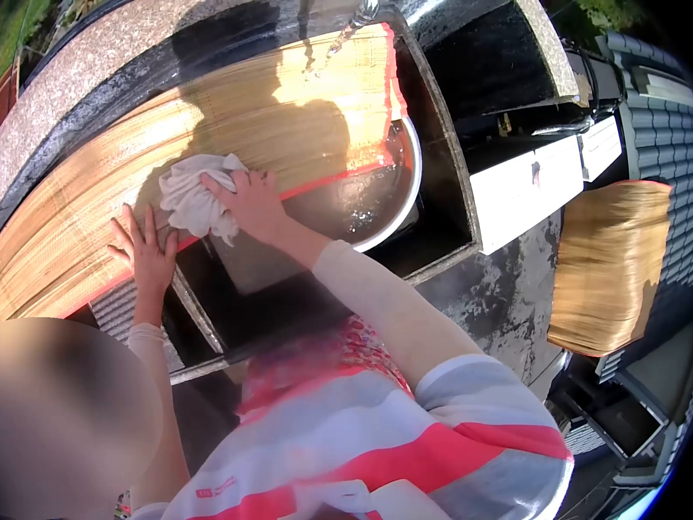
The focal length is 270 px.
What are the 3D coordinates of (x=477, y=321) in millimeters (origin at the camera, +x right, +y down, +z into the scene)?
(870, 400, 1578)

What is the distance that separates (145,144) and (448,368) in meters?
0.51

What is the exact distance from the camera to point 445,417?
0.17m

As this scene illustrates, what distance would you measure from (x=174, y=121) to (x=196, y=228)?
185 millimetres

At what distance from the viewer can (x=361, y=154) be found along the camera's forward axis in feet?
1.73

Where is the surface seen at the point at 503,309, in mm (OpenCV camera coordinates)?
(1119, 344, 1630)

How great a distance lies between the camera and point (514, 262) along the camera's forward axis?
1528 millimetres

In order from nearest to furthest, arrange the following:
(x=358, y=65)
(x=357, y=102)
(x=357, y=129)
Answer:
(x=358, y=65), (x=357, y=102), (x=357, y=129)

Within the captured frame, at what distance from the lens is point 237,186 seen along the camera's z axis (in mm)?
385

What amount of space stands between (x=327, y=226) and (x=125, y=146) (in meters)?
0.42

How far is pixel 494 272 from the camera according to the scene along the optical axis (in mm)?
1487

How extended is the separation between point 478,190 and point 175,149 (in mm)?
731

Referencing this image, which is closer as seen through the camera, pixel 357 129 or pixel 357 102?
pixel 357 102

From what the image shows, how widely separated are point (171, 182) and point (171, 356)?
1.201ft

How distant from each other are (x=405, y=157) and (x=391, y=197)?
97mm

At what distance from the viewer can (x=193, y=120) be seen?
330 mm

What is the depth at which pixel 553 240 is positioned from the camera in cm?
161.1

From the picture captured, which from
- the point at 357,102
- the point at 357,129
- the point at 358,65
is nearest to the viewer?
the point at 358,65

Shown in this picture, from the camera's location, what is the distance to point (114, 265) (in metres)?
0.35

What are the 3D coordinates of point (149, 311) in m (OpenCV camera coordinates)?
(-0.317, 0.085, 0.341)

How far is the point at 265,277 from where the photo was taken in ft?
1.99

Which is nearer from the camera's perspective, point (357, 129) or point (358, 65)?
point (358, 65)
